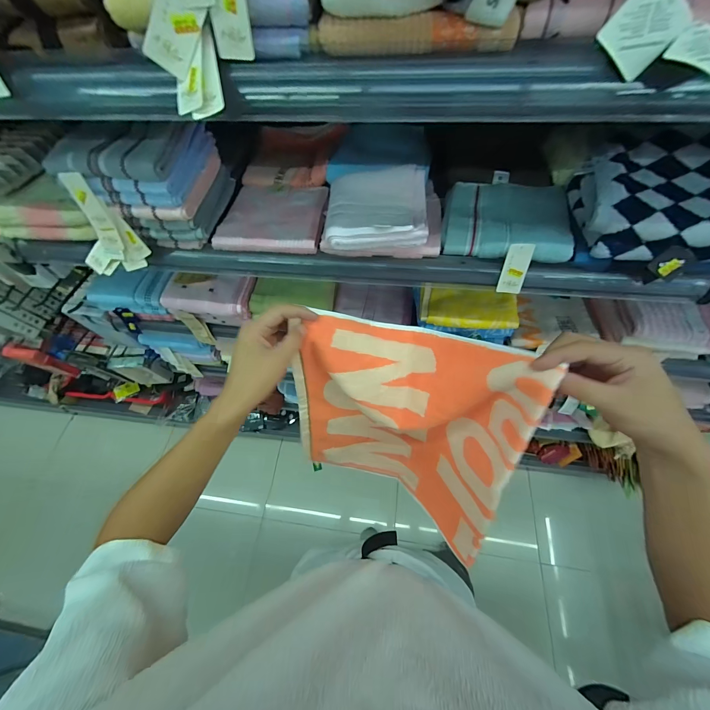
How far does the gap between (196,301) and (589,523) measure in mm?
1778

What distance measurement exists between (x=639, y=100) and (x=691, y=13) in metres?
0.07

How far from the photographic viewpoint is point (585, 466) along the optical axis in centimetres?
124.4

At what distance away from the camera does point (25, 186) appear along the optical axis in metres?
0.60

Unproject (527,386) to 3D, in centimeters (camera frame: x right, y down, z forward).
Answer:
(15.9, 2.9, 27.5)

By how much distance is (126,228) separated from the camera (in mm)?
496

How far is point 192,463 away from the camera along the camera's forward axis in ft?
1.10

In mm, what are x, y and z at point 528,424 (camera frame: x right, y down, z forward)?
(168, 67, 289)

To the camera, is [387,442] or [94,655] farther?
[387,442]

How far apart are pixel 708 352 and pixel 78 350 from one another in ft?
5.87

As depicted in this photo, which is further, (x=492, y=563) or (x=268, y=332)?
(x=492, y=563)

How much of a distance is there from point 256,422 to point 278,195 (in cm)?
113.9

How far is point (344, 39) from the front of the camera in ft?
0.93

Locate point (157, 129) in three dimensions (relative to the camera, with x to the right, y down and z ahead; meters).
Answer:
(-0.294, -0.336, 0.445)

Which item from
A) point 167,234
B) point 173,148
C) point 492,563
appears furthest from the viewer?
point 492,563

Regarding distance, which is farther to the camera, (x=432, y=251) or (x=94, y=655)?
(x=432, y=251)

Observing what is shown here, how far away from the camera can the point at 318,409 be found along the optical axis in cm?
48.2

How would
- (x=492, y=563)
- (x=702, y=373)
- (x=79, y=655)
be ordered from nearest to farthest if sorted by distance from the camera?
(x=79, y=655), (x=702, y=373), (x=492, y=563)

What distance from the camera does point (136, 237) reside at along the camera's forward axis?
19.84 inches

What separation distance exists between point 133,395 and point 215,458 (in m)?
1.57

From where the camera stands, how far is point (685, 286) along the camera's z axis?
464mm

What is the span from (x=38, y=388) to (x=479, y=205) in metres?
2.30

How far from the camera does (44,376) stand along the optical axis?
160.6 centimetres
